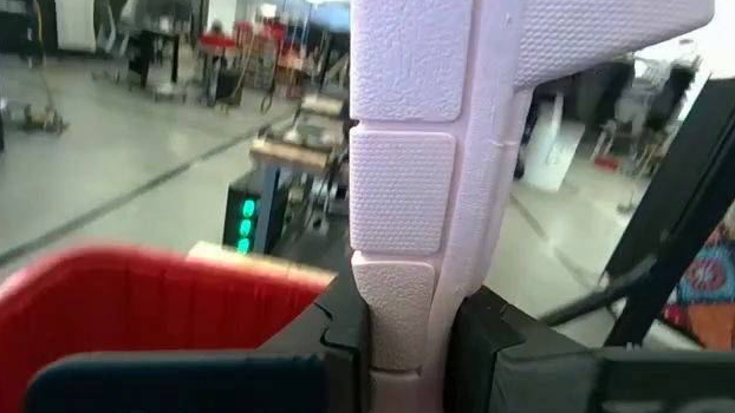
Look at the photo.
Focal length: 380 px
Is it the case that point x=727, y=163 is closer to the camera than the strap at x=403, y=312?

No

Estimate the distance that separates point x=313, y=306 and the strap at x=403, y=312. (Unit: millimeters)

Looks like 19 millimeters.

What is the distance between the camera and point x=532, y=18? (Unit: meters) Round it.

I'd estimate 0.06 meters.

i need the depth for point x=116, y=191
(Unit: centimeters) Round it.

Close to 292 centimeters.

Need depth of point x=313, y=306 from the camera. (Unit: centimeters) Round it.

Its depth is about 7 centimeters.

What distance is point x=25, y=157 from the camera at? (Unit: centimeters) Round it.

Maybe 307 centimeters.

